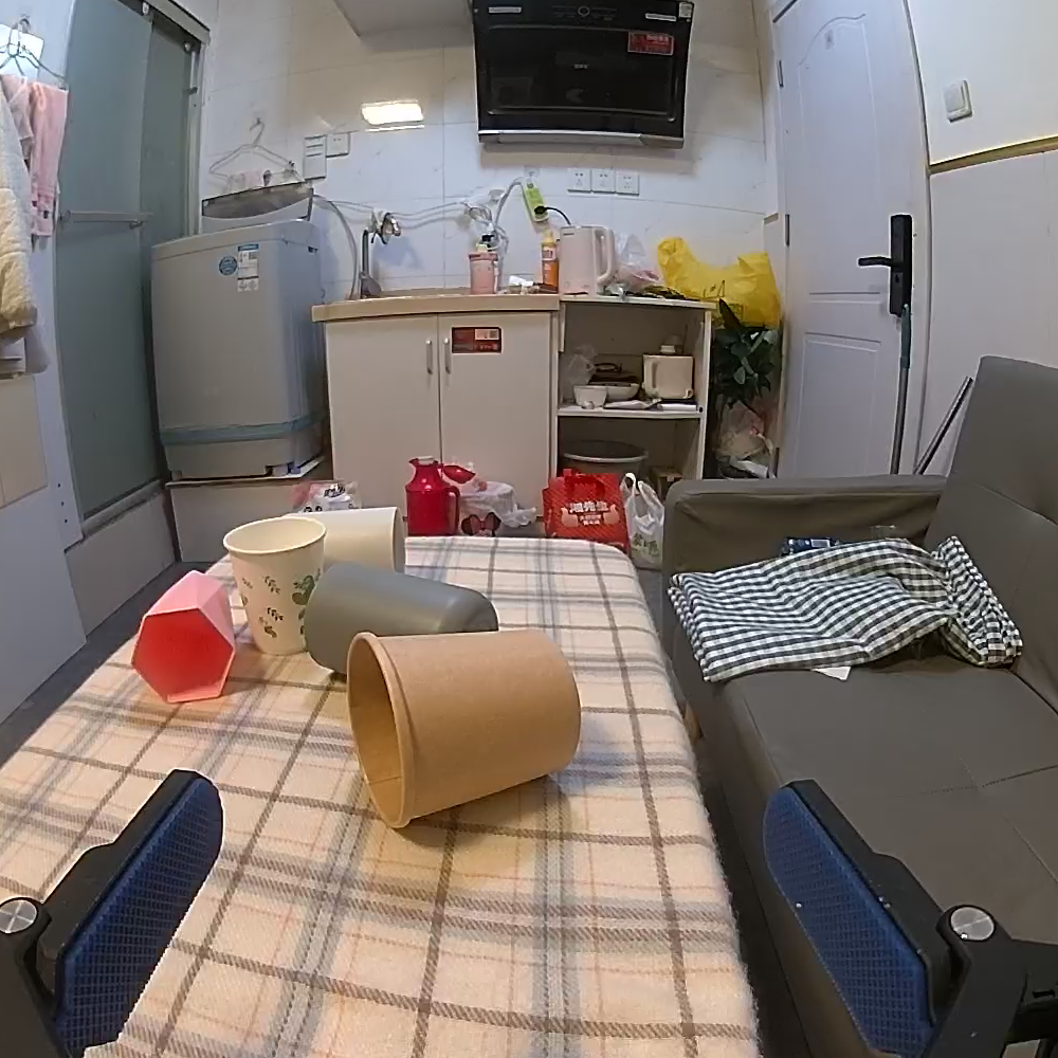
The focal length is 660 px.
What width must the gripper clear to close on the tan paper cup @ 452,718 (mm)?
Just about 72 millimeters.
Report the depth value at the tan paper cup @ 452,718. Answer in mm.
I'd estimate 261 millimeters.
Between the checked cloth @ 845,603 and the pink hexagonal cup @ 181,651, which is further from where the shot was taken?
It would be the checked cloth.
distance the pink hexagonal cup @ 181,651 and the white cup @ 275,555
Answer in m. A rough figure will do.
They're about 0.09 meters apart.
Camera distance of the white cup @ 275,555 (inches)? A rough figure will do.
It's 16 inches away.
